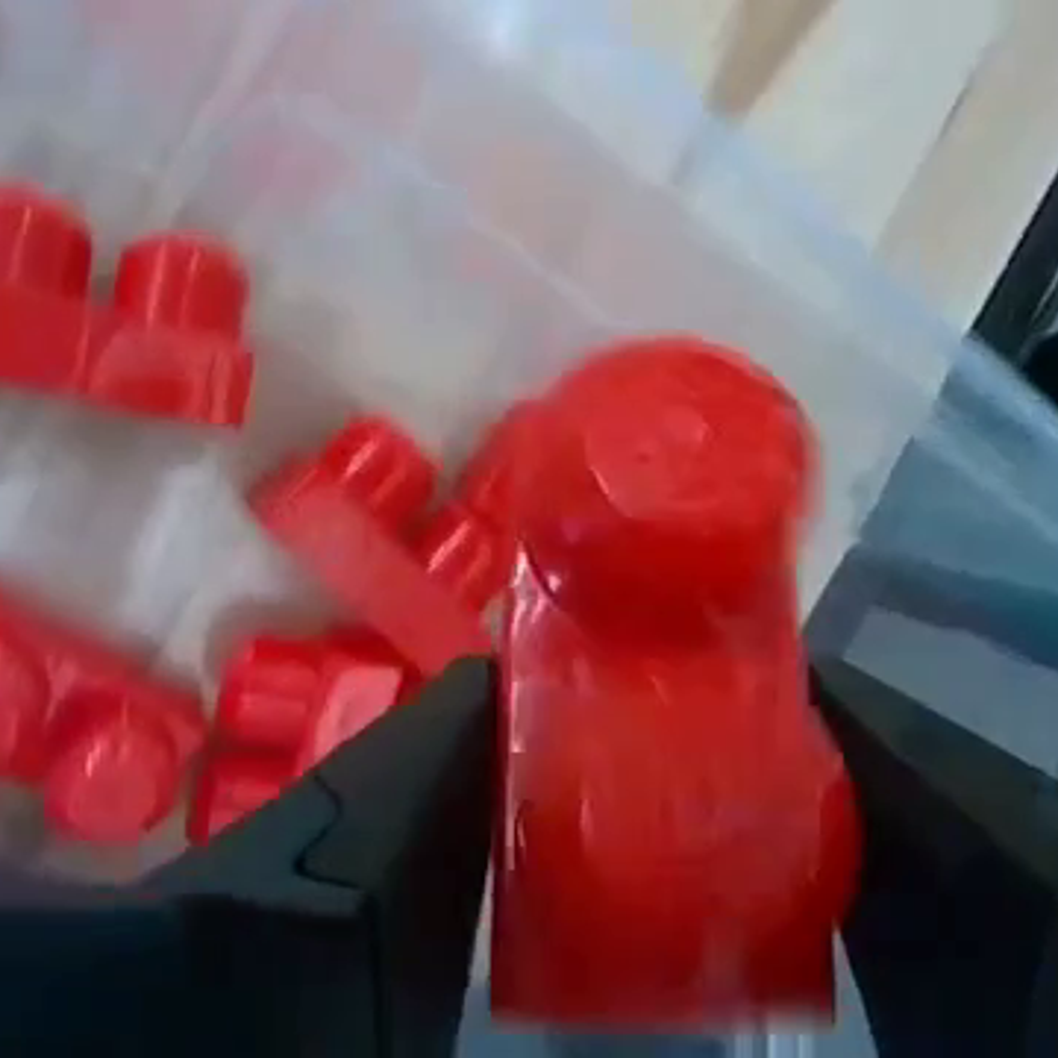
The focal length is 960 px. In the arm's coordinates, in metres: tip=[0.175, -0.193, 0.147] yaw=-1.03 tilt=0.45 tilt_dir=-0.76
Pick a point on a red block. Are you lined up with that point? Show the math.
Red block: pixel (665, 692)
Going straight down, the gripper lands at: (371, 499)
Error right in the picture ≈ -0.012 m, after correcting for the viewing angle (in raw pixels, the point is right of the landing spot)
Error up in the picture ≈ 0.011 m, after correcting for the viewing angle (in raw pixels, the point is below the landing spot)
Picture right, in the arm's axes = (cos(yaw), sin(yaw)) = (cos(-1.03), sin(-1.03)) = (0.515, -0.857)
Picture up, in the arm's axes = (-sin(yaw), cos(yaw)) = (0.857, 0.515)
Move = error right * picture right + error up * picture up = -0.012 * (0.515, -0.857) + 0.011 * (0.857, 0.515) = (0.003, 0.016) m
New position = tip + move = (0.175, -0.193) + (0.003, 0.016) = (0.178, -0.177) m
Distance to move = sqrt(0.003^2 + 0.016^2) = 0.016 m
Lined up (within 0.02 m)? 0.016 < 0.02, so yes
